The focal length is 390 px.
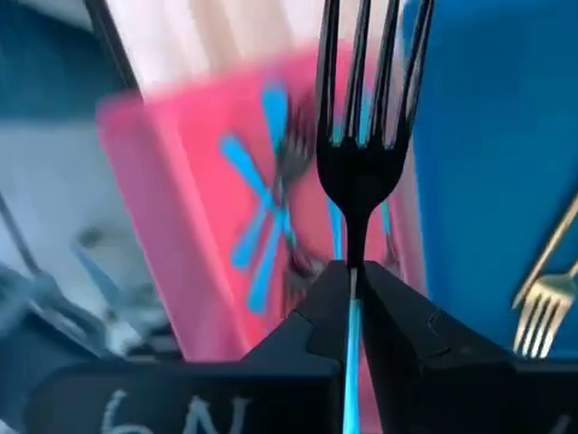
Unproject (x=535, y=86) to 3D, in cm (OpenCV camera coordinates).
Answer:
(14.2, -7.6, 21.4)

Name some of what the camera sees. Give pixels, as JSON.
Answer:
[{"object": "fork", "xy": [360, 175]}]

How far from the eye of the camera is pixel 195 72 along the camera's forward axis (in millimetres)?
306

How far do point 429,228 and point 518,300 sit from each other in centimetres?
7.8

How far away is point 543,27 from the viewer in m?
0.203

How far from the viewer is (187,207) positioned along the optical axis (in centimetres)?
34.4

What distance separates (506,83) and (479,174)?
56 mm

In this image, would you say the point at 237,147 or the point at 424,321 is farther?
the point at 237,147

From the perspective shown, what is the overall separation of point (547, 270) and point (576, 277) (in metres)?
0.017

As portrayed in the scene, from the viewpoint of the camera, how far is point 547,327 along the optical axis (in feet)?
0.816

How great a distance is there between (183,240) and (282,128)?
0.412ft

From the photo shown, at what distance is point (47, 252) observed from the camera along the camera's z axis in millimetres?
1707

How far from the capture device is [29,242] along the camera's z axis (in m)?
1.735

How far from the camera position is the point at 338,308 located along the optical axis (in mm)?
76

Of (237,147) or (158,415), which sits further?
(237,147)

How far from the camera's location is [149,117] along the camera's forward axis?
0.322 metres

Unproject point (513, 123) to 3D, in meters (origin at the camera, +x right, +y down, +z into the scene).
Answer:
(0.135, -0.056, 0.224)

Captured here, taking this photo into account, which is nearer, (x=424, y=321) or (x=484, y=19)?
(x=424, y=321)
